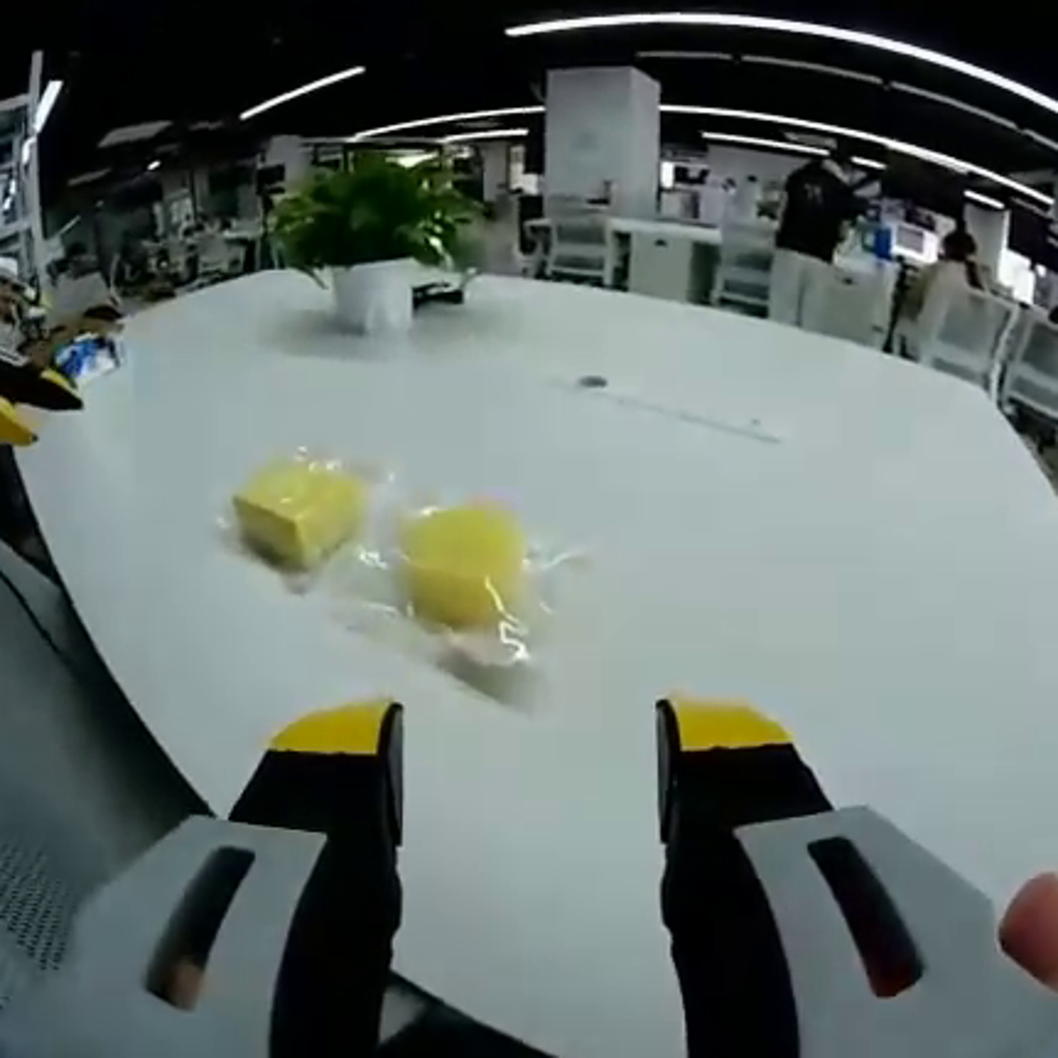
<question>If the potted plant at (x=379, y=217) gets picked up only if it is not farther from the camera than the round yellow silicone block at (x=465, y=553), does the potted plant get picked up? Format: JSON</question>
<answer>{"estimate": "no"}</answer>
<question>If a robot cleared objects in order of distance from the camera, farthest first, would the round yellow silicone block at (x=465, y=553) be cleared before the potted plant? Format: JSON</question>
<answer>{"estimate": "no"}</answer>
